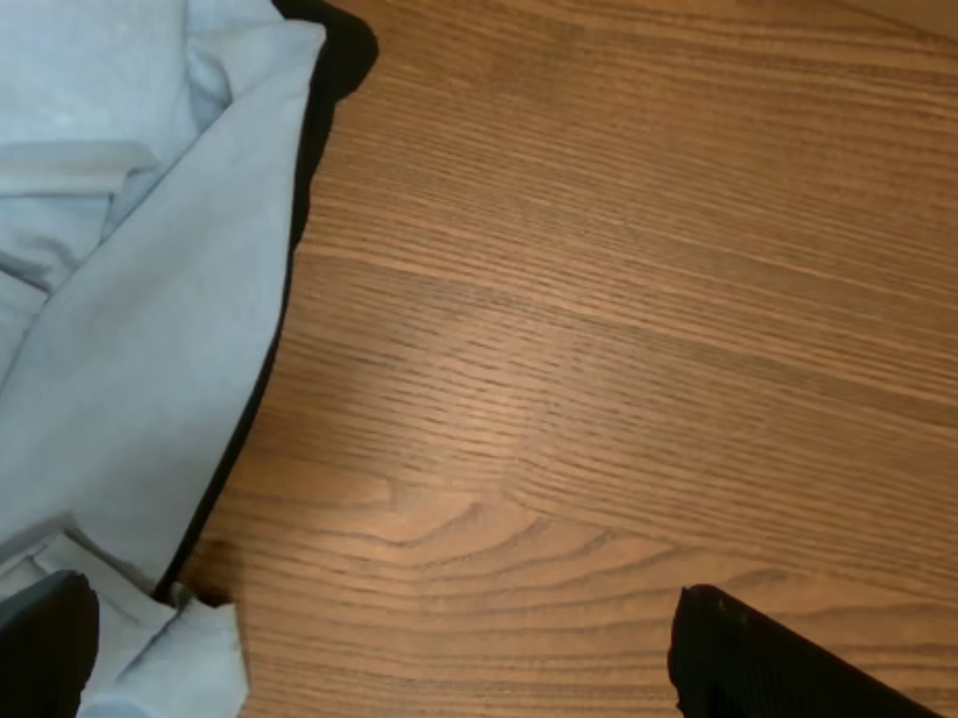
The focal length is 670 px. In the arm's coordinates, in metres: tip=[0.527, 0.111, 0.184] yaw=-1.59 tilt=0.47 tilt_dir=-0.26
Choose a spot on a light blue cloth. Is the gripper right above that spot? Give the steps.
Light blue cloth: pixel (11, 161)
Where the gripper would land: (331, 451)
Gap right in the image ≈ -0.119 m
Gap up in the image ≈ 0.109 m
Image right, in the arm's axes = (cos(yaw), sin(yaw)) = (cos(-1.59), sin(-1.59)) = (-0.019, -1.000)
Image up, in the arm's axes = (-sin(yaw), cos(yaw)) = (1.000, -0.019)
Move = gap right · image right + gap up · image up = -0.119 · (-0.019, -1.000) + 0.109 · (1.000, -0.019) = (0.111, 0.117) m
Goal = tip + move = (0.527, 0.111) + (0.111, 0.117) = (0.638, 0.228) m
Length of the move = √(0.111² + 0.117²) = 0.161 m
Lined up (within 0.02 m)? 0.161 ≥ 0.02, so no
